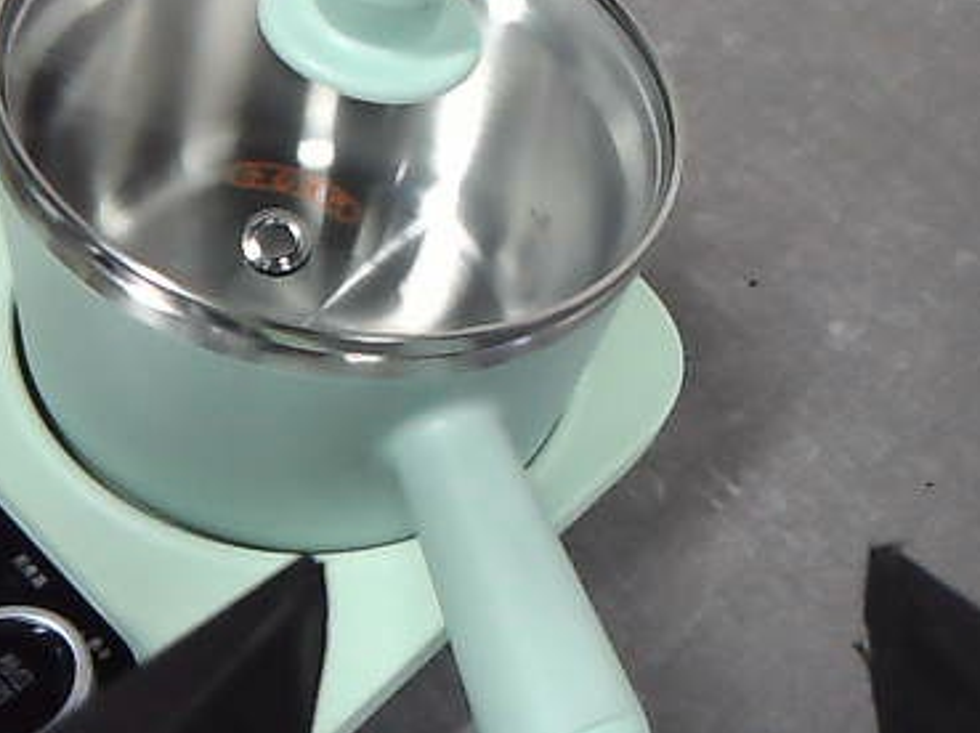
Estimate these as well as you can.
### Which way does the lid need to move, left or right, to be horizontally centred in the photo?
Right.

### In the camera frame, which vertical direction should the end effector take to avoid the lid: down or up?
Down.

